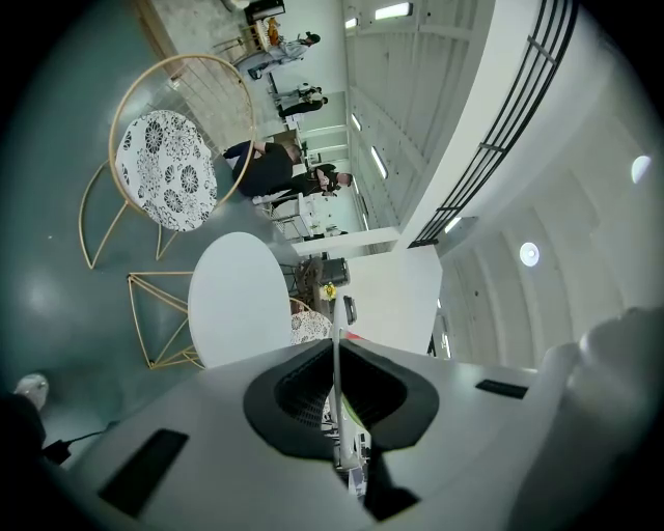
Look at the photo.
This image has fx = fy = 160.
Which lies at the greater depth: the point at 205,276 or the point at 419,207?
the point at 419,207
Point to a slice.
no slice in view
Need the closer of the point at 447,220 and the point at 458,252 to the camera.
the point at 447,220
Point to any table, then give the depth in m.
240,302, 0.4 m
